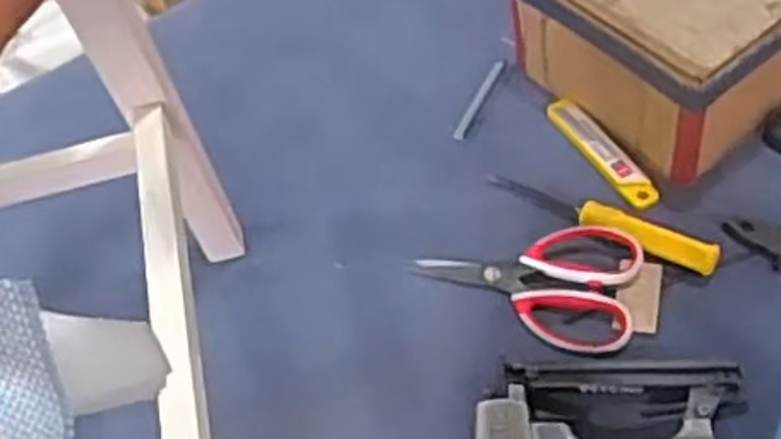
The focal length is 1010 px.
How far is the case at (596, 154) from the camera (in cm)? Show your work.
Opposite edges: (554, 101), (653, 206)
True size across the view: about 12.6 cm
Size in pixels = sqrt((653 - 554)^2 + (206 - 101)^2) = 144 px
Distance from the camera = focal length * true size / size in pixels = 1010 * 12.6 / 144 = 88.4 cm
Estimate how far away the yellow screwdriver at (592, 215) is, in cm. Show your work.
Opposite edges: (491, 182), (720, 263)
True size across the view: about 20.1 cm
Size in pixels = sqrt((720 - 491)^2 + (263 - 182)^2) = 243 px
Distance from the camera = focal length * true size / size in pixels = 1010 * 20.1 / 243 = 83.5 cm
